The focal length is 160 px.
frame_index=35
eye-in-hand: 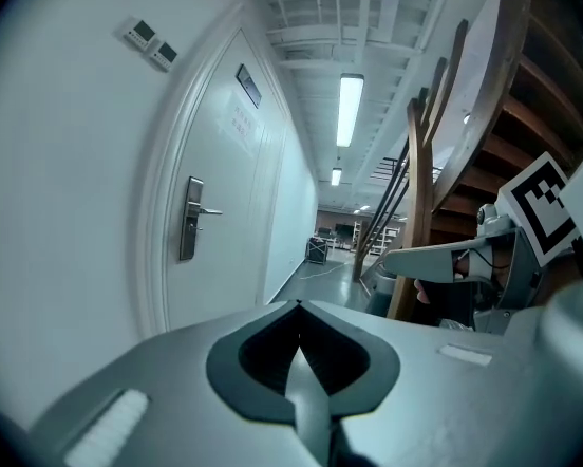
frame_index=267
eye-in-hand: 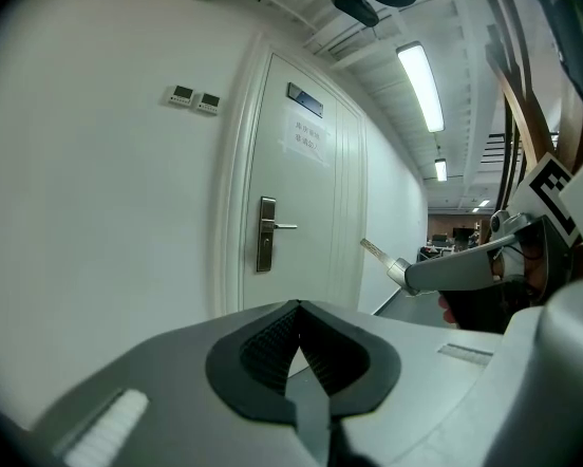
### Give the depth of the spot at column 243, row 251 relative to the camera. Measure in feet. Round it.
The spot at column 243, row 251 sits about 2 feet away.

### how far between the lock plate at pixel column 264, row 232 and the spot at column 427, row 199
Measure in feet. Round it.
My estimate is 15 feet.

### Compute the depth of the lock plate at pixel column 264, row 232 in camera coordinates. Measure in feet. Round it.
Around 2 feet.

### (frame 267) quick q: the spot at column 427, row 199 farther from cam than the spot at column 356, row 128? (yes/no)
Yes

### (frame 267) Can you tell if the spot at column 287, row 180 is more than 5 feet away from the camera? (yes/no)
No

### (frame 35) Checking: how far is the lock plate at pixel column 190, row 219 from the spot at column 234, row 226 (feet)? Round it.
Roughly 1 foot.

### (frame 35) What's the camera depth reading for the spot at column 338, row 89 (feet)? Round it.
Looks like 4 feet.

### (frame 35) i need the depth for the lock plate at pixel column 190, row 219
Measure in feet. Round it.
The camera is 2 feet from the lock plate at pixel column 190, row 219.

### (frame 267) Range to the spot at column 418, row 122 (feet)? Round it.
Estimated at 5 feet.

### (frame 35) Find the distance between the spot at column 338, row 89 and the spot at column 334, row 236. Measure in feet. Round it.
Just about 10 feet.

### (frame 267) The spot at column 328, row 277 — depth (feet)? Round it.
Its depth is about 3 feet.

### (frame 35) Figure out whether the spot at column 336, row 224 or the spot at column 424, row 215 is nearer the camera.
The spot at column 424, row 215 is the nearer one.

